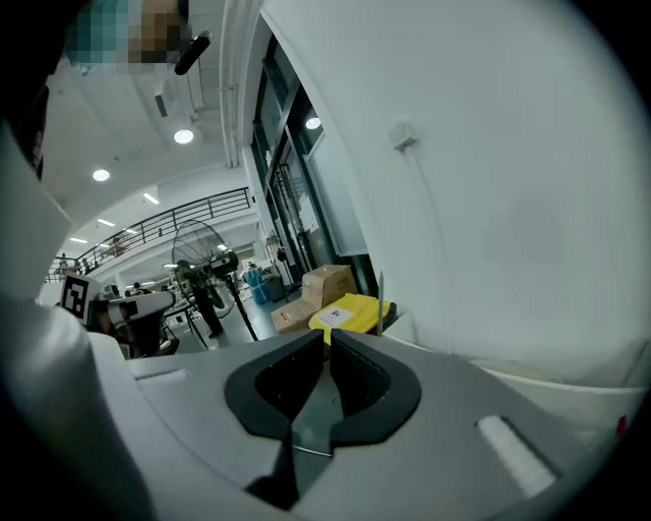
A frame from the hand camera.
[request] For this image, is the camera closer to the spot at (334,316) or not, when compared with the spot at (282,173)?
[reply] yes
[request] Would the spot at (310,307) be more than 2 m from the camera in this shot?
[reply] no
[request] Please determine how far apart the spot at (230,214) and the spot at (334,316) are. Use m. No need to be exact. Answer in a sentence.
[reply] The real-world distance between the spot at (230,214) and the spot at (334,316) is approximately 4.7 m.
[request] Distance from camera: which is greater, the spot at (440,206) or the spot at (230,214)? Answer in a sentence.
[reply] Of the pair the spot at (440,206) and the spot at (230,214), the one farther out is the spot at (230,214).
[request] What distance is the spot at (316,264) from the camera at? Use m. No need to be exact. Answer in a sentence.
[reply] The camera depth at the spot at (316,264) is 2.4 m.
